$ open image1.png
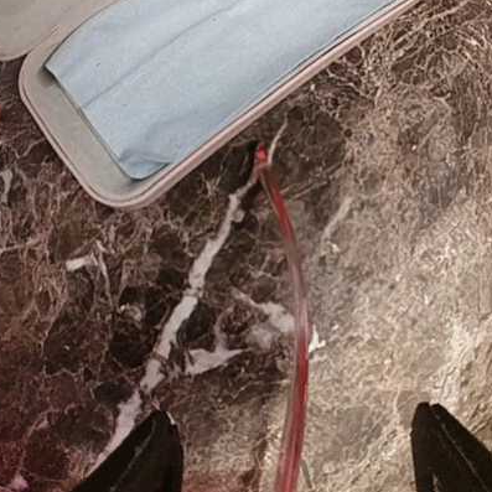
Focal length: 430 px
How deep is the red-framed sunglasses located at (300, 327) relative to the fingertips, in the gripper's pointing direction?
2.1 in
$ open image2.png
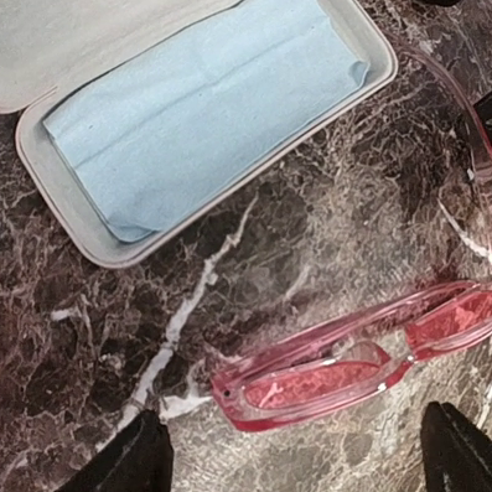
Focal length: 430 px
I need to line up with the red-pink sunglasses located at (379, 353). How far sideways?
right: 1.5 in
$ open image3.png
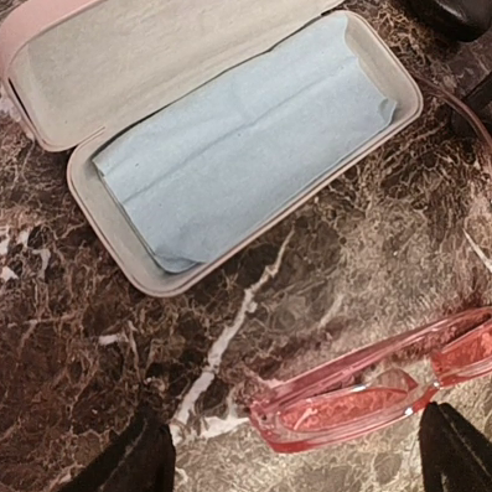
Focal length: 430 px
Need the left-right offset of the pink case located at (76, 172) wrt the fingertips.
left: 3.2 in
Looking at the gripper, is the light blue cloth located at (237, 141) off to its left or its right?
left
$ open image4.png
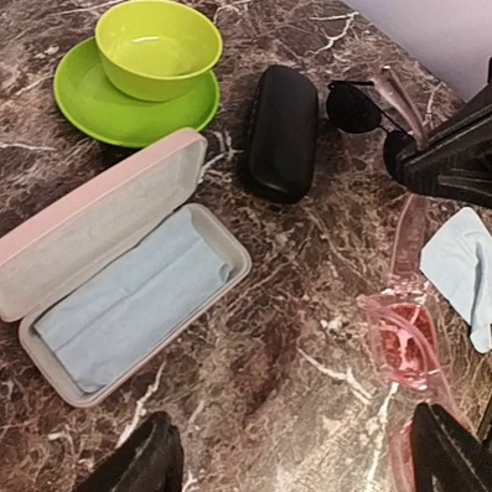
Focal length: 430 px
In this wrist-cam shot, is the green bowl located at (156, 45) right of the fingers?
no
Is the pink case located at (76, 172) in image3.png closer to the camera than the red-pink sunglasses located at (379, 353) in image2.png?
yes
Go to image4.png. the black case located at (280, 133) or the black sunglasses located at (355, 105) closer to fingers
the black case
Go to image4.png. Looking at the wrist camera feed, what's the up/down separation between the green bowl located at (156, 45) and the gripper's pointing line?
up: 2.9 in
